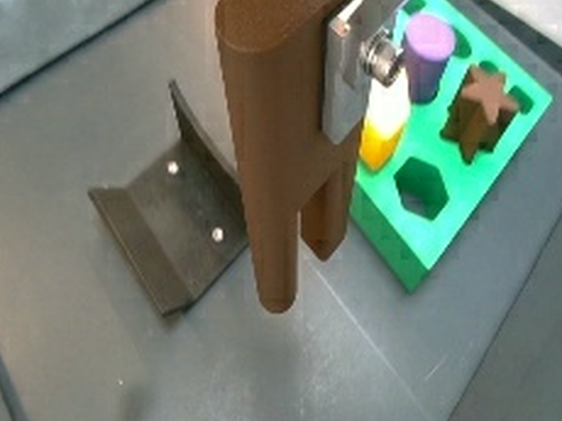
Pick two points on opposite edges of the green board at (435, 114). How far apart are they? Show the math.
Actual size ≈ 23.4 cm
Endpoints: (358, 222), (490, 39)
Size in the image = √((490 - 358)² + (222 - 39)²) = 226 px
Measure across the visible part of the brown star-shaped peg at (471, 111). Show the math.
Actual size ≈ 5.4 cm
Endpoints: (453, 102), (505, 128)
Size in the image = √((505 - 453)² + (128 - 102)²) = 58 px
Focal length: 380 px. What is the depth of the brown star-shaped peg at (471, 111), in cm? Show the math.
Depth = focal length · actual size / size in the image = 380 · 5.4 / 58 = 35.4 cm
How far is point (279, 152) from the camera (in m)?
0.132
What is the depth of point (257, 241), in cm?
17.0
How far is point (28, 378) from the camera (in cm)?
31.8
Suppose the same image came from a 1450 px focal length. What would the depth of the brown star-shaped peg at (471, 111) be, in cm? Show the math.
Depth = focal length · actual size / size in the image = 1450 · 5.4 / 58 = 135.0 cm
